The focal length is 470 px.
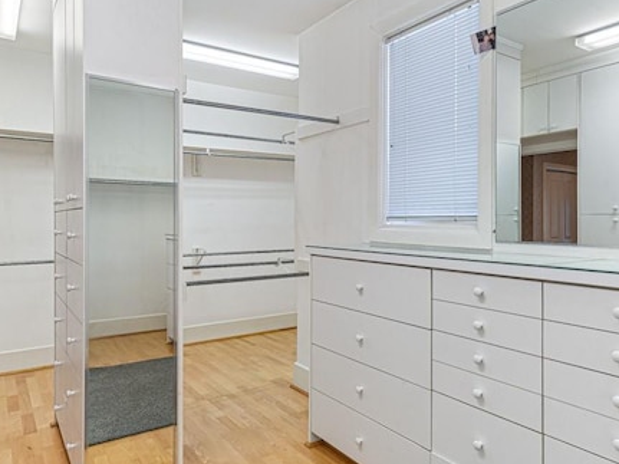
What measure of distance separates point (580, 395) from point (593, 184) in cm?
89

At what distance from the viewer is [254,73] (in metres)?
4.53

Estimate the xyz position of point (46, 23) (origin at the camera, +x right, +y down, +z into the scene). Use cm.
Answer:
(-188, -149, 344)

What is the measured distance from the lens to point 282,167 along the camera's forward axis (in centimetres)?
556

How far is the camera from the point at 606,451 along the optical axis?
1316 millimetres

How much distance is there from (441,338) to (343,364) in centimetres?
68

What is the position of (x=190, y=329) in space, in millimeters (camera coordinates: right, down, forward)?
(-1232, 1016, 4869)

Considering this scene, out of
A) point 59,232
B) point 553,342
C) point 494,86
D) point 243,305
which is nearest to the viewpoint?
point 553,342

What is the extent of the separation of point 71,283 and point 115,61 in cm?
106

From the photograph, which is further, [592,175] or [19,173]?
[19,173]

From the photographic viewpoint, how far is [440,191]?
2542 millimetres

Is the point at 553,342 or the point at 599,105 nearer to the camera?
the point at 553,342

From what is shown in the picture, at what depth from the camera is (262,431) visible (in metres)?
2.82

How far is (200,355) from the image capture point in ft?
14.8

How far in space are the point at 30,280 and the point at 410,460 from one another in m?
3.56

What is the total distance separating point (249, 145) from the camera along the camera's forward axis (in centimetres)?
521

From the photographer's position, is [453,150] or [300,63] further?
[300,63]

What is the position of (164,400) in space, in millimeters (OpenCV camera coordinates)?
(-672, 783, 2178)

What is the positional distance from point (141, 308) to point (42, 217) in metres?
2.53

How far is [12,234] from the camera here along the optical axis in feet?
13.1

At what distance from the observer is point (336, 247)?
246cm

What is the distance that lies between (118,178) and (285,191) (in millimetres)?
3531

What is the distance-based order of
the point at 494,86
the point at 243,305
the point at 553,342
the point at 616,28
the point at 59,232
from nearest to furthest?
the point at 553,342, the point at 616,28, the point at 494,86, the point at 59,232, the point at 243,305
